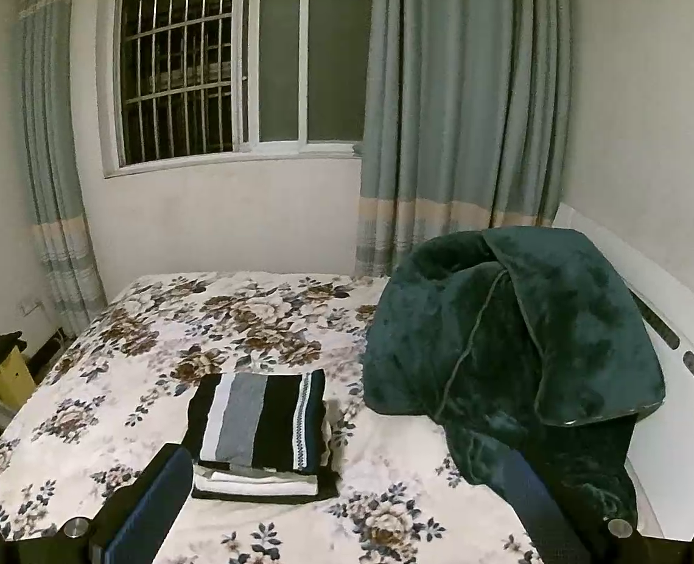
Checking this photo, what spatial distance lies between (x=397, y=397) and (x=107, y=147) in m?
1.885

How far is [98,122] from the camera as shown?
4.949 feet

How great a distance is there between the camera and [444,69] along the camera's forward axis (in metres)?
1.340

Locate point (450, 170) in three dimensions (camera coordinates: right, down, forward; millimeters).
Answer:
(438, -485, 1521)

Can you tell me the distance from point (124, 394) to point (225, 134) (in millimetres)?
1367

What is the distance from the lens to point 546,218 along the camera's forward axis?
154.9cm

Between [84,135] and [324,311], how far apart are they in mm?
1608

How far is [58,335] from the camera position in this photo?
1.852 m

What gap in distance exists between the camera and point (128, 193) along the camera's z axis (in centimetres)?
169.0

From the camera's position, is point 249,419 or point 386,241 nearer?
point 249,419

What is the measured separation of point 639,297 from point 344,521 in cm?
105.2

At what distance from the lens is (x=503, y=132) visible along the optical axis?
55.65 inches

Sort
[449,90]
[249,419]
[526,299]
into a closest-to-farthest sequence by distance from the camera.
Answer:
[249,419]
[526,299]
[449,90]

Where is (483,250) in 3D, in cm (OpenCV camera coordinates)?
(42.4, -10.8, 112.6)

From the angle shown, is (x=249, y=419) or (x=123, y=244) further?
(x=123, y=244)

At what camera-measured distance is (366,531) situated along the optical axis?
63.3 cm

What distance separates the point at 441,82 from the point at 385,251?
798 mm

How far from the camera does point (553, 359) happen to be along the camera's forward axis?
0.805 metres

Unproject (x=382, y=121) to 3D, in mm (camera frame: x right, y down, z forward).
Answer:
(141, -654, 1419)

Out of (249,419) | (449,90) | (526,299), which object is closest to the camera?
(249,419)

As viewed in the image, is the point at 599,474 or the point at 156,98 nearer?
the point at 599,474

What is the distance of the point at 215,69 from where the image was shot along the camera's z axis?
63.96 inches

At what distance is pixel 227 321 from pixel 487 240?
0.916 meters
